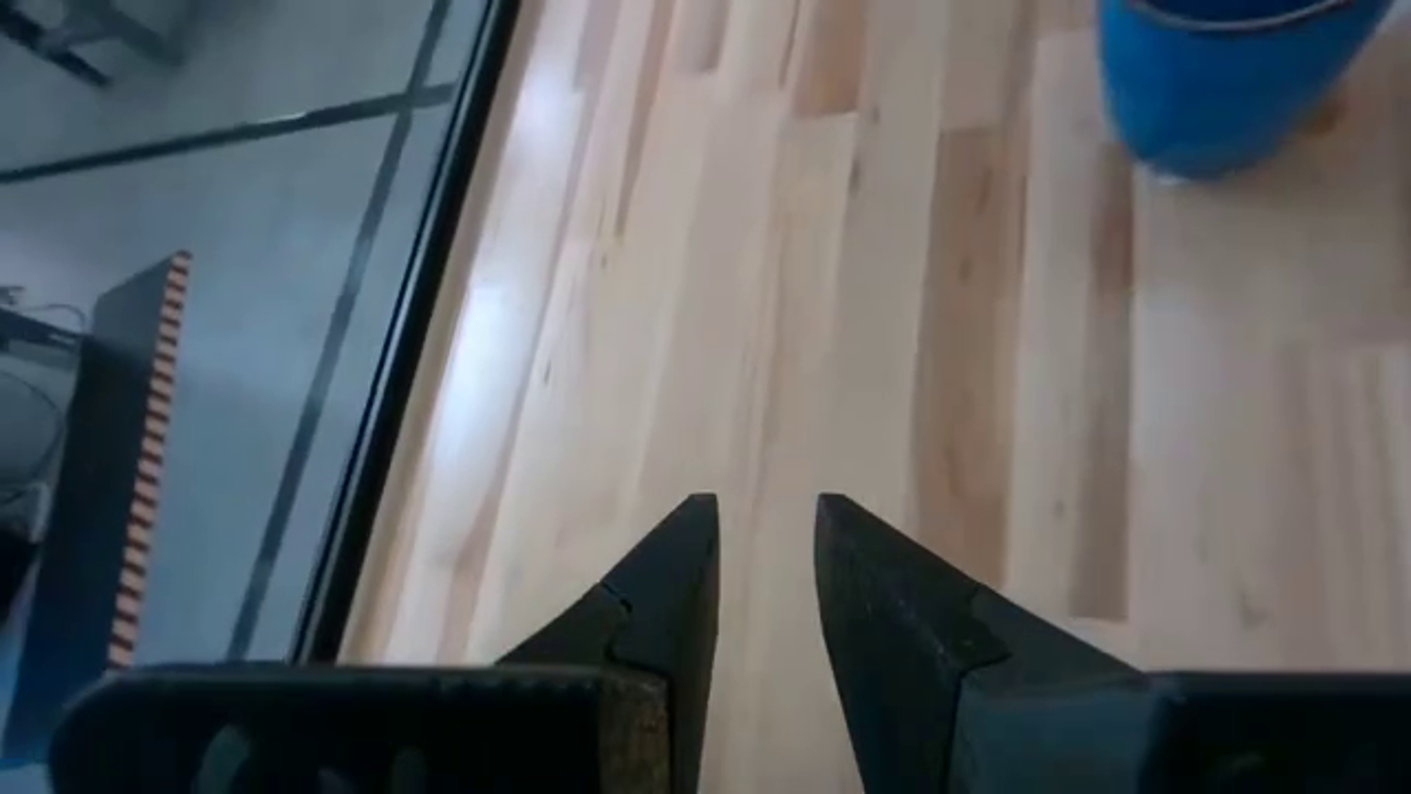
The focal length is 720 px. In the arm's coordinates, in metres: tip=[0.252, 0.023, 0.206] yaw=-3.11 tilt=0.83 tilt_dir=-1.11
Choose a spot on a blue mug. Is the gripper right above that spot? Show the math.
Blue mug: pixel (1224, 80)
Where the gripper would land: (958, 632)
Error right in the picture ≈ 0.117 m
Error up in the picture ≈ 0.164 m
Picture right, in the arm's axes = (cos(yaw), sin(yaw)) = (cos(-3.11), sin(-3.11)) = (-1.000, -0.032)
Picture up, in the arm's axes = (-sin(yaw), cos(yaw)) = (0.032, -1.000)
Move = error right × picture right + error up × picture up = 0.117 × (-1.000, -0.032) + 0.164 × (0.032, -1.000) = (-0.112, -0.168) m
New position = tip + move = (0.252, 0.023) + (-0.112, -0.168) = (0.140, -0.145) m
Length of the move = √((-0.112)² + (-0.168)²) = 0.202 m
Lined up (within 0.02 m)? 0.202 ≥ 0.02, so no
